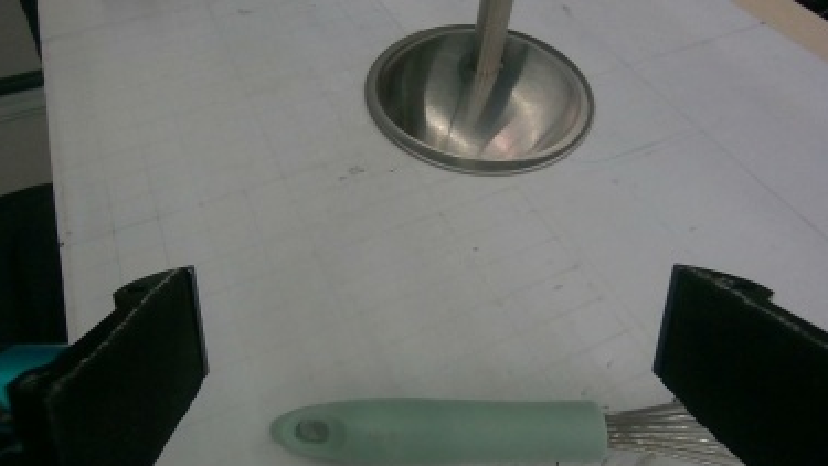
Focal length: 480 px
The pale green handle at 365,431 less wide than 10 mm? Answer: no
Please report the distance between the lens and the pale green handle at 365,431. Answer in a sentence. Answer: That's 177 mm.
Compute the real length of the pale green handle at 365,431. Tell me briefly. Answer: Best guess, 125 mm.
